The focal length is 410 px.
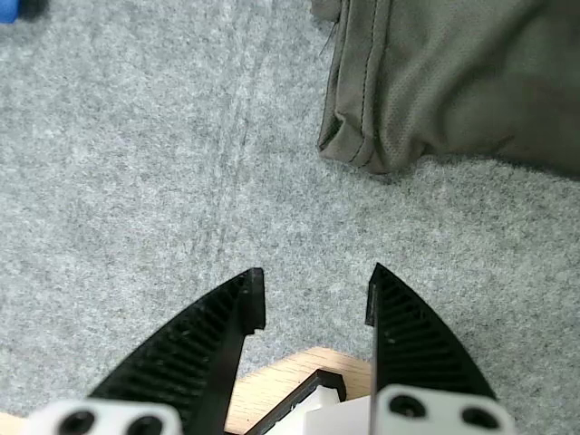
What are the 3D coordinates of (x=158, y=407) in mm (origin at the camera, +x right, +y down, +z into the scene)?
(-21, 34, 72)

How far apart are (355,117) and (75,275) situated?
0.523 feet

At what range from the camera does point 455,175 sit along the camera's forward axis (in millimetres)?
184

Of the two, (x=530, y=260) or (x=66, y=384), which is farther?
(x=66, y=384)

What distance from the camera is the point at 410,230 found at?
19.1cm

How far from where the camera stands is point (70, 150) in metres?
0.198

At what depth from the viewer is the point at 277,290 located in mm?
203

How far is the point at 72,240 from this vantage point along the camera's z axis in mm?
208

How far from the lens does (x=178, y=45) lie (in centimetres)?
18.2

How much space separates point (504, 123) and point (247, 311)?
0.126 m

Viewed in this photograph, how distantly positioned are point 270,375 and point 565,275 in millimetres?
148

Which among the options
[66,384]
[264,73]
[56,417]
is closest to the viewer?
[56,417]

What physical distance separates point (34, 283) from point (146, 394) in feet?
0.564

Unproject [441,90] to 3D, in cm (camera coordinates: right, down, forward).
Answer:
(6.2, -4.7, 15.9)

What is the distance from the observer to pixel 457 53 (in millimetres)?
155

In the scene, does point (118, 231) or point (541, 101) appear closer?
point (541, 101)

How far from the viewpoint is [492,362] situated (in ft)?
0.657

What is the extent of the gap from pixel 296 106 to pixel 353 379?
138 millimetres

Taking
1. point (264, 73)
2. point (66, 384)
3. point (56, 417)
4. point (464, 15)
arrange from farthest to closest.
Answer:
point (66, 384) > point (264, 73) > point (464, 15) > point (56, 417)

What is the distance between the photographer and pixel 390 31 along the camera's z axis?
0.525 ft

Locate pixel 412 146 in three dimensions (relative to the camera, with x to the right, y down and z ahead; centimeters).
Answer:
(5.5, -2.7, 17.0)

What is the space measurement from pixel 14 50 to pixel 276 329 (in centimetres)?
18.1

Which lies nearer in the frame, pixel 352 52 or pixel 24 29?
pixel 352 52
